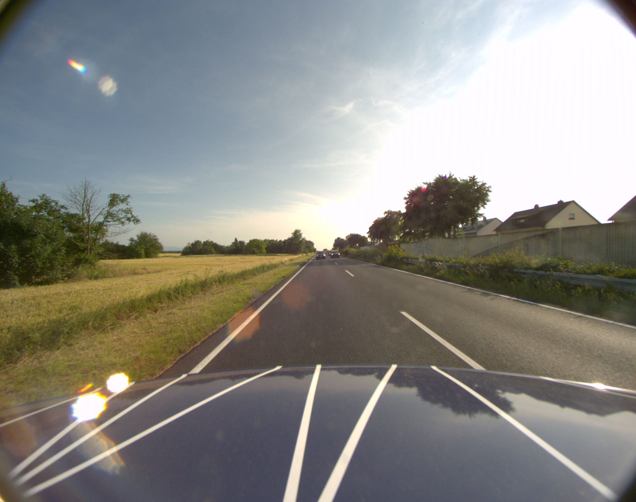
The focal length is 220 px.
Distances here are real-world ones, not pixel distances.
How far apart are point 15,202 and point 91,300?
503 inches

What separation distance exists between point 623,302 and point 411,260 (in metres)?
12.5

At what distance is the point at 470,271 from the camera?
414 inches

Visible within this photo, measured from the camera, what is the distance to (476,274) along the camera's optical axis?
10.1m

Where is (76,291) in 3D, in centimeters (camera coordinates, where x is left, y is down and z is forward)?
(1295, 204, 1191)

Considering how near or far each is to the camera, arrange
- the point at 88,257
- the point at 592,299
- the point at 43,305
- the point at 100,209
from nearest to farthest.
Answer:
1. the point at 592,299
2. the point at 43,305
3. the point at 88,257
4. the point at 100,209

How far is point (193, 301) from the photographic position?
1137 centimetres

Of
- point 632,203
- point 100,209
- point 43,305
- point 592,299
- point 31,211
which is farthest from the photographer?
point 632,203

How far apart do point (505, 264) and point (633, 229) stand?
13.3 m

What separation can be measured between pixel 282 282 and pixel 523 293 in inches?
407

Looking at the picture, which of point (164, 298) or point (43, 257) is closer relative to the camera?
point (164, 298)

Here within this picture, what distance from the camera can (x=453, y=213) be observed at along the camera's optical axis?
134ft

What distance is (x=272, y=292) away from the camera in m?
9.43

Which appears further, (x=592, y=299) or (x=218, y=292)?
(x=218, y=292)

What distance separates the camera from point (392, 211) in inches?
3060

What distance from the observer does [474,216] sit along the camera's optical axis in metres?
38.4

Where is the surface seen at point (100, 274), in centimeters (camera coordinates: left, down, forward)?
(1953, 191, 1993)

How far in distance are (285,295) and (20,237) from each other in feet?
64.5

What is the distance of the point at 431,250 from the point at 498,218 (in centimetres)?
3248

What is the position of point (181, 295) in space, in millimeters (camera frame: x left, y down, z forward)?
(6697, 2071, 10879)

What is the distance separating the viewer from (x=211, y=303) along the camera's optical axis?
25.9ft

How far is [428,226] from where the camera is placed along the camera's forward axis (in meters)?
46.9

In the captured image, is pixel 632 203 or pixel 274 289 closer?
pixel 274 289
